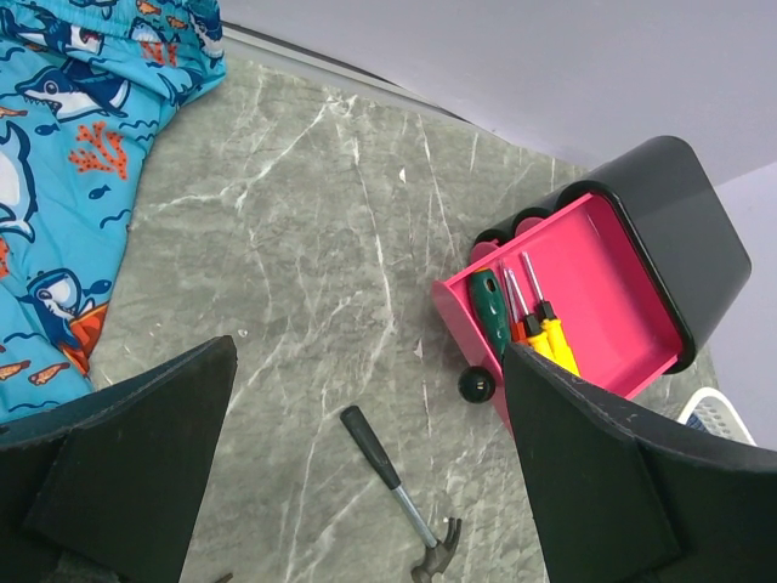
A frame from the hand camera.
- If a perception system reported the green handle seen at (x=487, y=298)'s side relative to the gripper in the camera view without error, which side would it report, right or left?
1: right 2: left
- 1
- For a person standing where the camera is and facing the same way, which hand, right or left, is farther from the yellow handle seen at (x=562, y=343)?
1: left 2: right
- 1
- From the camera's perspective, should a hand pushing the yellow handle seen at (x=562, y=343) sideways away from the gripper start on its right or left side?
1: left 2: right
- 1
